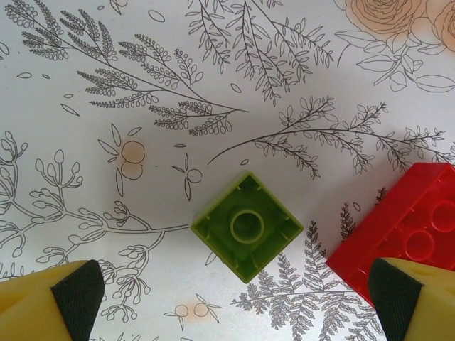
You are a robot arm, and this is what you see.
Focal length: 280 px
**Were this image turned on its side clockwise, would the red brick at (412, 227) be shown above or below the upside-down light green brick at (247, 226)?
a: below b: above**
a

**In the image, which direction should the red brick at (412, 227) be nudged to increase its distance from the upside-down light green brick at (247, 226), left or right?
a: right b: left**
a

